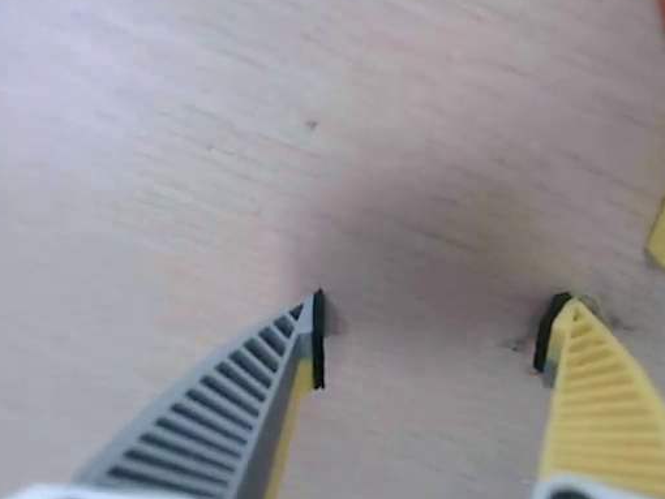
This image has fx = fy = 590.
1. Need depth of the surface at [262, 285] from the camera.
11.1cm
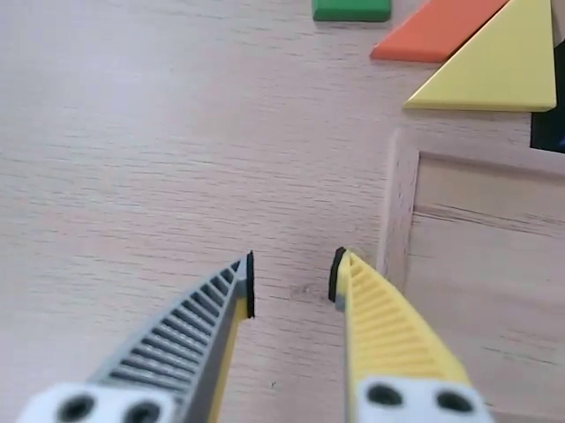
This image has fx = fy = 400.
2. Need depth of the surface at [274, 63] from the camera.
18.0cm
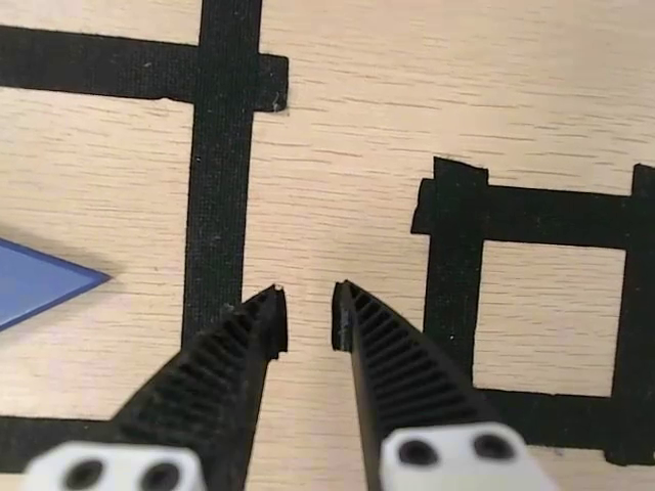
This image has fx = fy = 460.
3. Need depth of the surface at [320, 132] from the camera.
15.4cm
